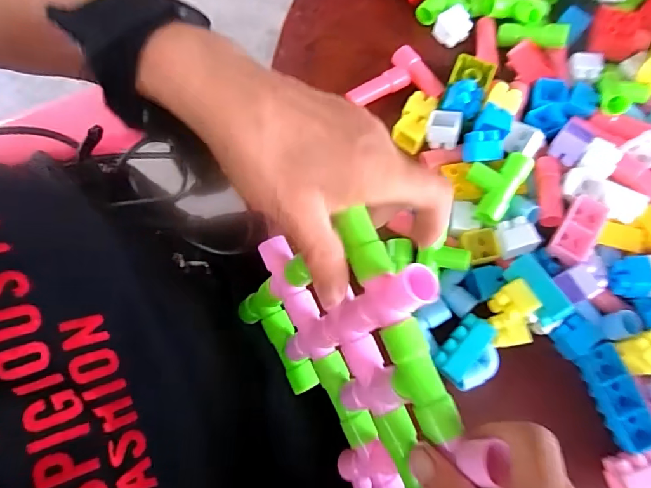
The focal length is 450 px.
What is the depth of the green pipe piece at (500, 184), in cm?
34.1
